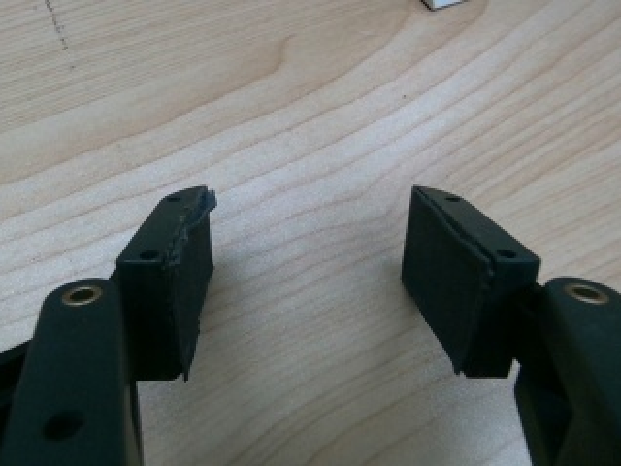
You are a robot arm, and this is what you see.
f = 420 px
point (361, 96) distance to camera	14 cm
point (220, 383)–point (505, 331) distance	6 cm
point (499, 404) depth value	10 cm
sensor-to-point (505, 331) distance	8 cm
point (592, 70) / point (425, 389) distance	13 cm
